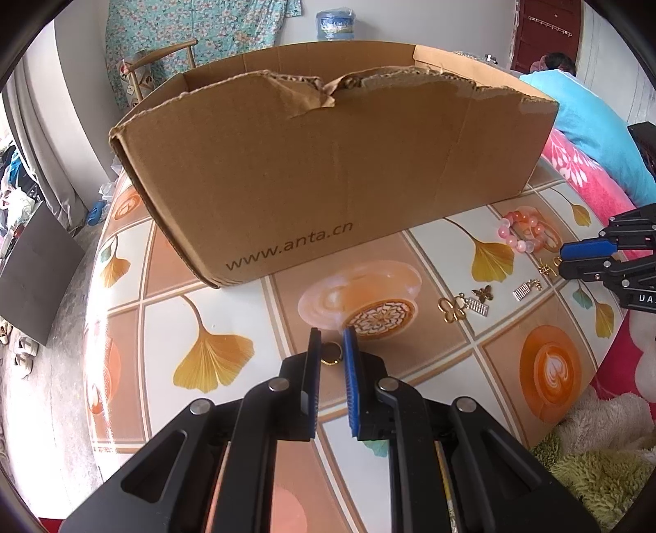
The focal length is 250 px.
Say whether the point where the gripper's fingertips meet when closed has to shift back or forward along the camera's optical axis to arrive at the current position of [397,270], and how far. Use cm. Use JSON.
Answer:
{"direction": "forward", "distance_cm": 2.4}

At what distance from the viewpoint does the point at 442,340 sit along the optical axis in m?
0.128

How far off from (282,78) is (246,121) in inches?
0.81

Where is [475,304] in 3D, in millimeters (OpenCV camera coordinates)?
(92, 18, 138)

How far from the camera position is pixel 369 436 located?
0.224ft

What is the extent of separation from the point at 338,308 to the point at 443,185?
10.5cm

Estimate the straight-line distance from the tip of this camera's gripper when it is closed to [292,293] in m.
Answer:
0.037

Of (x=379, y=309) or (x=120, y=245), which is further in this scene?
(x=120, y=245)

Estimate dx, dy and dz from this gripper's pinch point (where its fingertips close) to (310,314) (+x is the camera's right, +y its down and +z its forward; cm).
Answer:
(-1.0, -1.3, 1.0)

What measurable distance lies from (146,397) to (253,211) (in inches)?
5.01

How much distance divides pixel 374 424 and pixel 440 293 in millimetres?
99

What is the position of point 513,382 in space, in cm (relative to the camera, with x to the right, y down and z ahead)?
(10.8, 6.2, 10.8)

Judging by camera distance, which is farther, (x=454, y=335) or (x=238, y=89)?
(x=454, y=335)

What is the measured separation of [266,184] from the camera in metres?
0.102

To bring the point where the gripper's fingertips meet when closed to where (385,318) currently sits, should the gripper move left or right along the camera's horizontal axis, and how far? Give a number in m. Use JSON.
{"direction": "right", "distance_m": 0.032}

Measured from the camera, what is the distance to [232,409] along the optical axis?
0.238 feet

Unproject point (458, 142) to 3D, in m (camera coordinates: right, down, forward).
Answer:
(0.076, -0.078, 0.117)

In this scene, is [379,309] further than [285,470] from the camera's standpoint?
Yes

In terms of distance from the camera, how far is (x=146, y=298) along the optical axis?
148 millimetres

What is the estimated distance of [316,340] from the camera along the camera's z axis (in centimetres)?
11.1

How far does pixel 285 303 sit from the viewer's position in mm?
145

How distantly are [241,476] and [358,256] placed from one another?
138mm

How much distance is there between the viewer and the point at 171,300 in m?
0.147

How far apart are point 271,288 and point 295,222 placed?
4.6 cm

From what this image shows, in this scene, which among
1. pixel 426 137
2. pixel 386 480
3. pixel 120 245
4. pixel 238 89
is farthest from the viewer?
pixel 120 245

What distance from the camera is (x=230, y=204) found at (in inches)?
4.05

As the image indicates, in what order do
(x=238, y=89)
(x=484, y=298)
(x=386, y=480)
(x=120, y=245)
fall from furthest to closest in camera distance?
(x=120, y=245) > (x=484, y=298) > (x=386, y=480) > (x=238, y=89)
